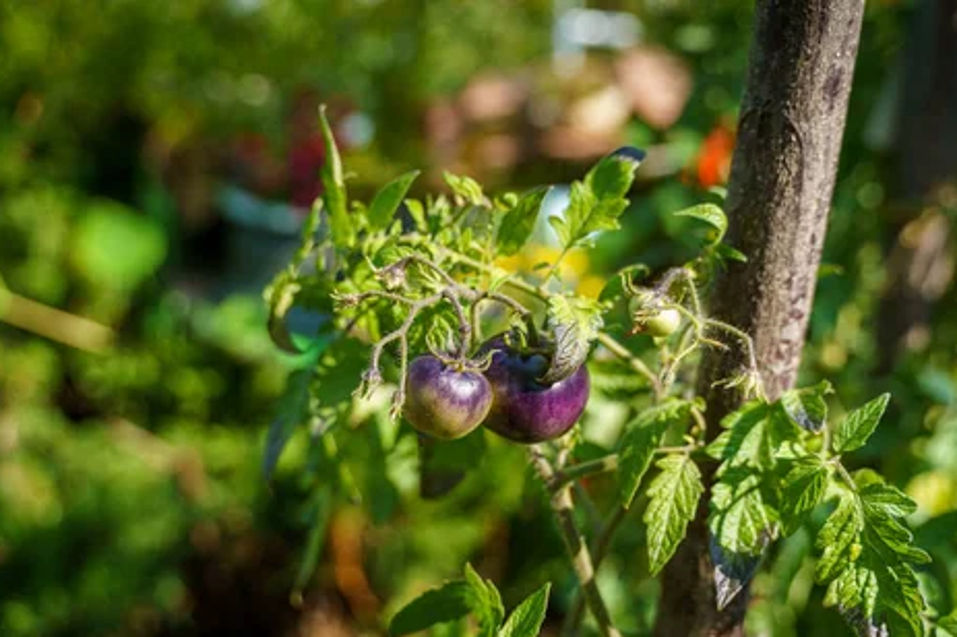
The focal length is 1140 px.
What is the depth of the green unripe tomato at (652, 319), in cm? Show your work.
Edge pixels: (631, 317), (682, 317)
Real span: about 2.6 cm
Apparent span = 682 - 631 = 51 px
Depth = focal length * real span / apparent span = 1140 * 2.6 / 51 = 58.1 cm
